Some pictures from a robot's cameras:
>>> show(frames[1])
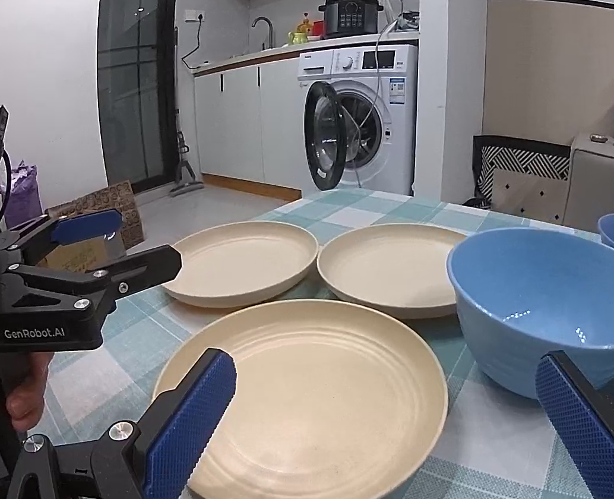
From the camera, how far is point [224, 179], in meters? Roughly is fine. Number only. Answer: 2.6
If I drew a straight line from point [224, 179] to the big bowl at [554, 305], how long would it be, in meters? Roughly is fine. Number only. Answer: 2.5
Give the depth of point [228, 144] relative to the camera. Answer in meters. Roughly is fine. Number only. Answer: 2.4
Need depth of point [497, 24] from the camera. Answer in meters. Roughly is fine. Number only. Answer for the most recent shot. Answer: 1.4
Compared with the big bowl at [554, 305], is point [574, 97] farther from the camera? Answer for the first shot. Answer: yes
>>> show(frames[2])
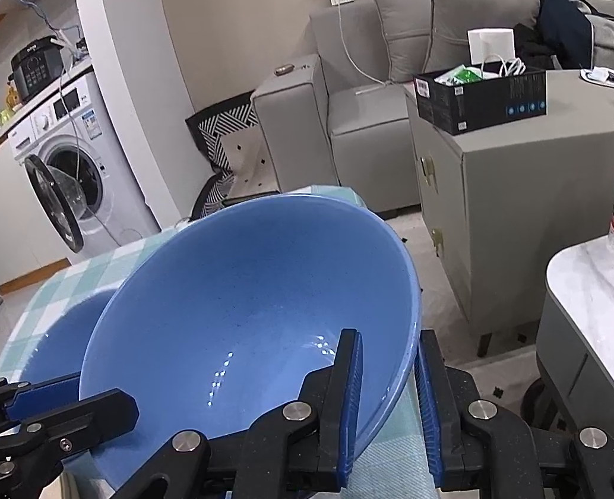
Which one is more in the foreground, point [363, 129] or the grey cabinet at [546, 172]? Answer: grey cabinet at [546, 172]
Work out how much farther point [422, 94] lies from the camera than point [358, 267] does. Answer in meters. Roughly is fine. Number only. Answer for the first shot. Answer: 0.9
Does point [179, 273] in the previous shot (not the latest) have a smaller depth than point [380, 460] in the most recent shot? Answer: no
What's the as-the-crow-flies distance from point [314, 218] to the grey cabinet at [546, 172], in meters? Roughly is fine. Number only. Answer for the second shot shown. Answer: 0.4
